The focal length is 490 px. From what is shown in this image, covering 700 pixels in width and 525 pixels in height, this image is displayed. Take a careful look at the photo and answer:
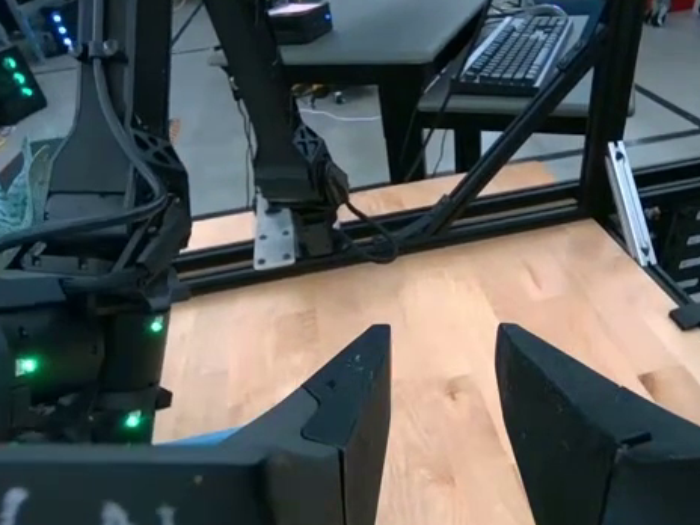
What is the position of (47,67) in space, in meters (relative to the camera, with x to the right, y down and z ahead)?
(-2.931, -1.906, 5.087)

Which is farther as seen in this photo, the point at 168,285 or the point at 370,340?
the point at 168,285

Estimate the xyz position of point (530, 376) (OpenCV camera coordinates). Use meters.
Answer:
(0.031, 0.020, 0.081)

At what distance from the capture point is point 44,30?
5.120 meters

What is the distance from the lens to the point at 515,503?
1.154 ft

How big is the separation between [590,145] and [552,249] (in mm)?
136

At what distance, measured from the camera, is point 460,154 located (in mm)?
959

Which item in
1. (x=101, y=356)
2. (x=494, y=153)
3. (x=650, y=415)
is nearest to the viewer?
(x=650, y=415)

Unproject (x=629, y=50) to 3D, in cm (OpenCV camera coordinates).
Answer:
(29.9, -22.7, 49.3)

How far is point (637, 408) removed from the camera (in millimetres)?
63

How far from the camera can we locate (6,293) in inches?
9.26

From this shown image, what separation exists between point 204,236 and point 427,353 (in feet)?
1.267

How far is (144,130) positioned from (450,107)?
2.052 feet

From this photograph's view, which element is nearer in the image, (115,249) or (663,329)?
(115,249)

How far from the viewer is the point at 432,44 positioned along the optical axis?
85.1 centimetres

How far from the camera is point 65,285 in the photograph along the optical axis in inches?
10.18

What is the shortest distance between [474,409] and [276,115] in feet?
1.089

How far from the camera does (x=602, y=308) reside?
0.490 meters

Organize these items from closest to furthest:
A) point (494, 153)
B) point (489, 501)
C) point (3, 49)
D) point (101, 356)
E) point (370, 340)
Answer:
point (370, 340)
point (101, 356)
point (489, 501)
point (494, 153)
point (3, 49)

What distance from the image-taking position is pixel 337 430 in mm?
63

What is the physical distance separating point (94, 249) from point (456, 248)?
0.427 metres

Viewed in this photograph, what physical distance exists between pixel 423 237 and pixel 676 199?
1.143ft

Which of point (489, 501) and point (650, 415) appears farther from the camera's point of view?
point (489, 501)
